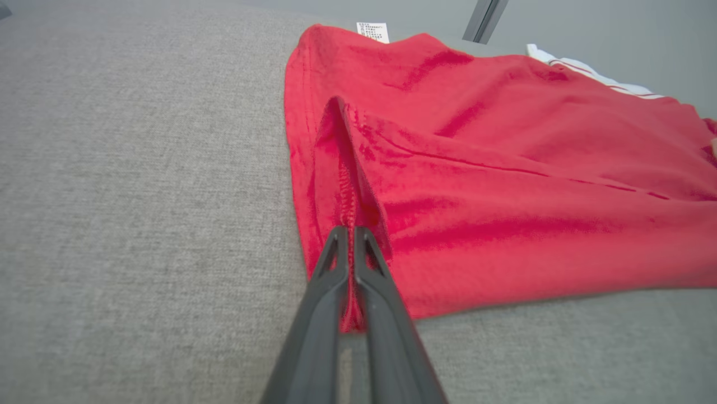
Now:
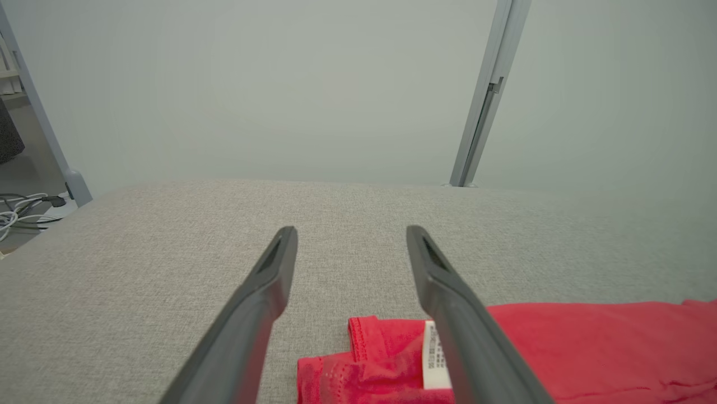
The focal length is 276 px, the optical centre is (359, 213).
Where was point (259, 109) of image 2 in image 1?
out of view
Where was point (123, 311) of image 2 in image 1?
[67, 100]
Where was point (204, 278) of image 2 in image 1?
[168, 74]
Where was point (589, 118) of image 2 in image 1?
out of view
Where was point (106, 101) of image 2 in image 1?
out of view
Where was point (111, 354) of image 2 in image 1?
[55, 138]
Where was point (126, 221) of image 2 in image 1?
[64, 22]
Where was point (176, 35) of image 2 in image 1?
out of view
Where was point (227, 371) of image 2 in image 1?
on the gripper
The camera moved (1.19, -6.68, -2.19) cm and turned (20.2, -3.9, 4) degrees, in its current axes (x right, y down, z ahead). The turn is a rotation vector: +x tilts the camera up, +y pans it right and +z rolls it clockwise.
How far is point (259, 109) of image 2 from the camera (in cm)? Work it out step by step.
Match in image 1: out of view, so can't triangulate
Depth: about 60.4 cm
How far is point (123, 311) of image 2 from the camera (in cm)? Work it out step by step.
Match in image 1: (67, 100)
Lens distortion: too large to triangulate
Depth: about 18.9 cm
